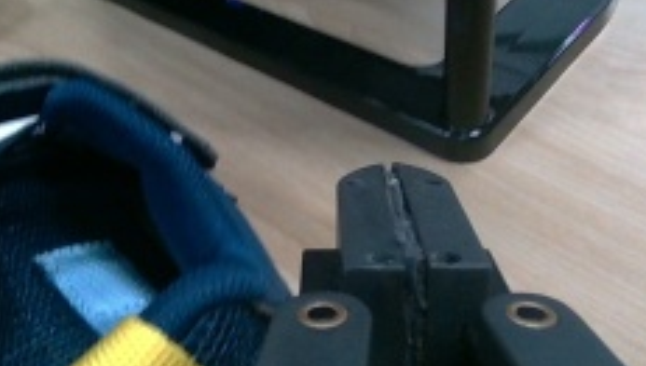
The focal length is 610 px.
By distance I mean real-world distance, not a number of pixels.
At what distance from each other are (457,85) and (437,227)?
133 millimetres

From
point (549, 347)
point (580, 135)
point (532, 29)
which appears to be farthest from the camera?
point (532, 29)

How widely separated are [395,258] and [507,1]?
0.823ft

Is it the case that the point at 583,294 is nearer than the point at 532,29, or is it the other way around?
the point at 583,294

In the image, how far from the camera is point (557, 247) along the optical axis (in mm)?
198

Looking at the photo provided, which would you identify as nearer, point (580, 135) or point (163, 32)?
point (580, 135)

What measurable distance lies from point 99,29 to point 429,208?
286 mm

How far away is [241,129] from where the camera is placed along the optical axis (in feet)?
0.847

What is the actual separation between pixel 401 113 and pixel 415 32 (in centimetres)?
7.2

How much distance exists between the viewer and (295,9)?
1.045 ft

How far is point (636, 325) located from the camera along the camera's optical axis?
0.176 metres

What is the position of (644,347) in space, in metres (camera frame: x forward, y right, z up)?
(0.172, 0.093, -0.048)

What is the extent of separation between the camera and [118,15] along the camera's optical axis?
33.6cm

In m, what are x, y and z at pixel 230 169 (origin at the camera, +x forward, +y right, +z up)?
(0.244, -0.037, 0.006)

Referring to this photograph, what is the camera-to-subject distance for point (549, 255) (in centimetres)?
19.7

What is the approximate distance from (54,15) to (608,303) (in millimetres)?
317

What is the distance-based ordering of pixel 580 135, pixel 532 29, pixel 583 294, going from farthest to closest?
pixel 532 29 > pixel 580 135 > pixel 583 294

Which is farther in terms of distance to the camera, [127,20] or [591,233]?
[127,20]

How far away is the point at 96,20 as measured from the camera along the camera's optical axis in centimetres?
33.6

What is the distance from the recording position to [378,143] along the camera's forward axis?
243mm

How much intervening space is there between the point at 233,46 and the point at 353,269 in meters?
0.226

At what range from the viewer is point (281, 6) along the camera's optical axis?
0.322 m

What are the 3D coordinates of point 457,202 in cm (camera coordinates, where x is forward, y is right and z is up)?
(9.6, 2.1, -0.3)
